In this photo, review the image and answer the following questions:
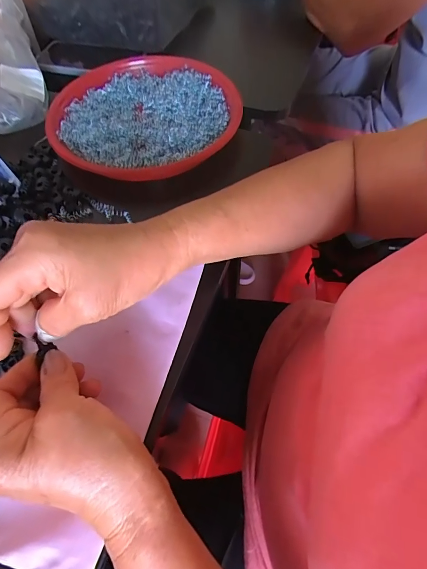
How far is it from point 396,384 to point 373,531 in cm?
7.2

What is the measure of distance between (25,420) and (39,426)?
1.9 cm

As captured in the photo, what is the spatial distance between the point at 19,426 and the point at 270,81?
92.2cm

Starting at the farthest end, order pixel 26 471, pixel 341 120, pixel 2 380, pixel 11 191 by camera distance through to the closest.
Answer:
pixel 341 120, pixel 11 191, pixel 2 380, pixel 26 471

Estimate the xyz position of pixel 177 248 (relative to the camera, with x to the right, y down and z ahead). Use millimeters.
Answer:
(-25, -24, 230)

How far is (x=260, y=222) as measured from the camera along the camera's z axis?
272 millimetres

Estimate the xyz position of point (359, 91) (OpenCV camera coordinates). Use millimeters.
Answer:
(342, -451, 788)

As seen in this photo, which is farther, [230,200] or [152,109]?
[152,109]

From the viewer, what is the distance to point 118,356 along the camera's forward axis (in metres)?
0.285

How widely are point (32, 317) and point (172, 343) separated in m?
0.108

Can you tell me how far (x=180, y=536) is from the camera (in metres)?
0.191

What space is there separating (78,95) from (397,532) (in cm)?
54.0

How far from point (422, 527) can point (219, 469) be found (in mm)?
491

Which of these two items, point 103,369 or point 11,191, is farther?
point 11,191

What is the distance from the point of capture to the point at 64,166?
39.8 centimetres

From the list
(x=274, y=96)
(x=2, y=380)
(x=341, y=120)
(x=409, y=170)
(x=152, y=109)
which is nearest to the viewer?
(x=2, y=380)

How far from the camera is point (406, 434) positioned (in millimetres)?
174

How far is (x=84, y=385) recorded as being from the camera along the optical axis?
0.242 m

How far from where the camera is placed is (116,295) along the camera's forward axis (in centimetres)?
20.7

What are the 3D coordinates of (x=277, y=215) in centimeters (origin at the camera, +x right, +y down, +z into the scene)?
(5.3, -5.7, 27.8)

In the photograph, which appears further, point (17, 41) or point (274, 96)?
point (274, 96)

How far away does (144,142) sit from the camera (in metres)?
0.408

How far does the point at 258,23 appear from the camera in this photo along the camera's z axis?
2.284 feet
